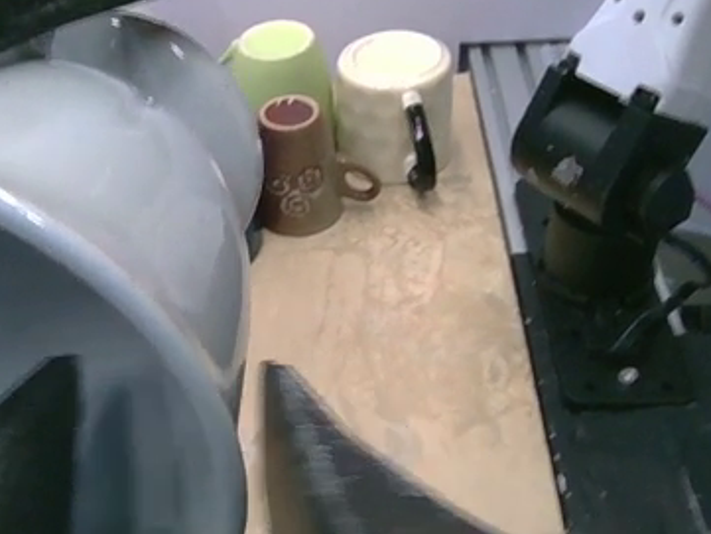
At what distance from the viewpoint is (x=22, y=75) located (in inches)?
4.56

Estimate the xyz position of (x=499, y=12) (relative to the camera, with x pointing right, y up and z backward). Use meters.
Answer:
(0.122, 0.222, -0.761)

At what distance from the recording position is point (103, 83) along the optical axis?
0.122 meters

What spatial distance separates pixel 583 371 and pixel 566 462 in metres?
0.058

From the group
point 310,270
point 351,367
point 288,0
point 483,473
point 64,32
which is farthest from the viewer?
point 288,0

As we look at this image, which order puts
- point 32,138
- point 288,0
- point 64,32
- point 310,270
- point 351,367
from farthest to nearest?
point 288,0 → point 310,270 → point 351,367 → point 64,32 → point 32,138

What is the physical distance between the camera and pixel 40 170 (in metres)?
0.095

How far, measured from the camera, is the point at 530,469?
479 mm

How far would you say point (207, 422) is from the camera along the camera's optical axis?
97 mm

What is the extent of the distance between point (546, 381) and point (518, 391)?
0.016 m

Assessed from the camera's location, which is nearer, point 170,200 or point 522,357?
point 170,200

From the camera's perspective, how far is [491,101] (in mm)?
729

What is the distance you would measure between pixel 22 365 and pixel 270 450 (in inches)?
1.98

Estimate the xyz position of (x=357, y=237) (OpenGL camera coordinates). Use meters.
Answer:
(-0.001, 0.021, -0.615)

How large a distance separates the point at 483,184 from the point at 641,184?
7.85 inches

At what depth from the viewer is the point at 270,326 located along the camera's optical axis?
554mm

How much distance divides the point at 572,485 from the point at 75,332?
1.256 ft

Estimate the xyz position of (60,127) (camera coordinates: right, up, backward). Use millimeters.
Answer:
(-38, 18, -105)

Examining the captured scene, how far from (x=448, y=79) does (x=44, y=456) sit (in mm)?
552

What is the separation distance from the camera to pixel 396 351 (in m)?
0.539

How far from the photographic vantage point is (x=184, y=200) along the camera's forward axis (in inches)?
4.60

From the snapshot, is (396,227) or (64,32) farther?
(396,227)

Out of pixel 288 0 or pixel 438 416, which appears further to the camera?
pixel 288 0
